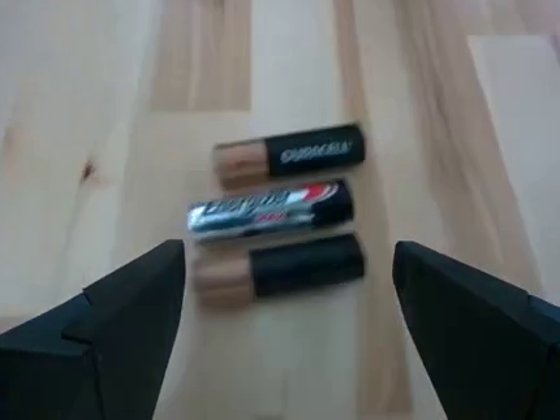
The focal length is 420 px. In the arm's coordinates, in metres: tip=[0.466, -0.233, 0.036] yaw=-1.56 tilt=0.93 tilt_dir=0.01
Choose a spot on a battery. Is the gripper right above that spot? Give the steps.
Battery: pixel (310, 206)
Spot straight below the gripper: (289, 278)
Error right in the image: about 0.007 m
Error up in the image: about 0.021 m
Image right, in the arm's axes = (cos(yaw), sin(yaw)) = (cos(-1.56), sin(-1.56)) = (0.011, -1.000)
Image up, in the arm's axes = (-sin(yaw), cos(yaw)) = (1.000, 0.011)
Move = error right * image right + error up * image up = 0.007 * (0.011, -1.000) + 0.021 * (1.000, 0.011) = (0.021, -0.007) m
New position = tip + move = (0.466, -0.233) + (0.021, -0.007) = (0.487, -0.240) m
Distance to move = sqrt(0.021^2 + (-0.007)^2) = 0.022 m
Lined up (within 0.02 m)? 0.022 >= 0.02, so no
